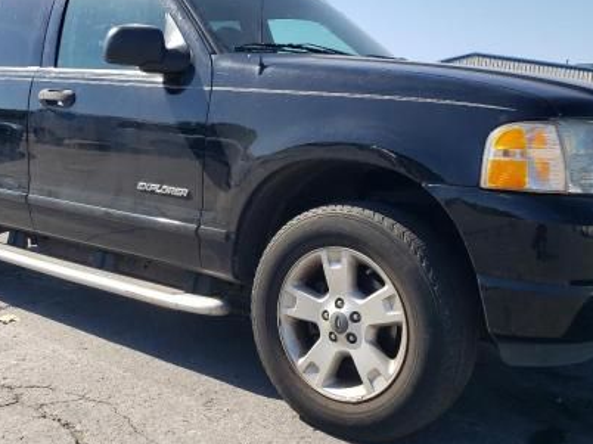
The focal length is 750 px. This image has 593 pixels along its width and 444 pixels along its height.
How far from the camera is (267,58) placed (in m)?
3.19

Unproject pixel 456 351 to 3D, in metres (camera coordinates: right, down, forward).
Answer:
(0.55, 0.44, 2.60)

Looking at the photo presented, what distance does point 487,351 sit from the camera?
3.93m

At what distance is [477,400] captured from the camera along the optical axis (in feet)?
11.0

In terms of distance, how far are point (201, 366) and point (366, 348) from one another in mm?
1132

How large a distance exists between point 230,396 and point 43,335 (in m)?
1.31

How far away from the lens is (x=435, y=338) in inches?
102

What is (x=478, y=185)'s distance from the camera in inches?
99.2

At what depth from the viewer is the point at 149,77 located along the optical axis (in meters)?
3.46

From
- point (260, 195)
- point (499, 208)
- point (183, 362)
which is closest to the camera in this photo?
point (499, 208)

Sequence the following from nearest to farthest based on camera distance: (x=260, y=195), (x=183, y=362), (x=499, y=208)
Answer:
(x=499, y=208)
(x=260, y=195)
(x=183, y=362)

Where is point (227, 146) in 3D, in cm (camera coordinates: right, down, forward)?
(-29, -32, 313)

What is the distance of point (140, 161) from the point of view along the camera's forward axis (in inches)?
136

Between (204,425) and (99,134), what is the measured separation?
1499mm

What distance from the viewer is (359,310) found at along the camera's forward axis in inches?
110

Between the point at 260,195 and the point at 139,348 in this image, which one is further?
the point at 139,348

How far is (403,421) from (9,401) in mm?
1616

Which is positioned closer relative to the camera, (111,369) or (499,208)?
(499,208)

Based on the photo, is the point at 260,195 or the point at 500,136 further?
the point at 260,195

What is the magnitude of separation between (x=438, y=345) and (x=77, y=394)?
62.3 inches

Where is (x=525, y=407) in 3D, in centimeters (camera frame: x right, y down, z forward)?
(99, 80, 329)

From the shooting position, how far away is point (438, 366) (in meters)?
2.60

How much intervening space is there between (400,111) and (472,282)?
662mm
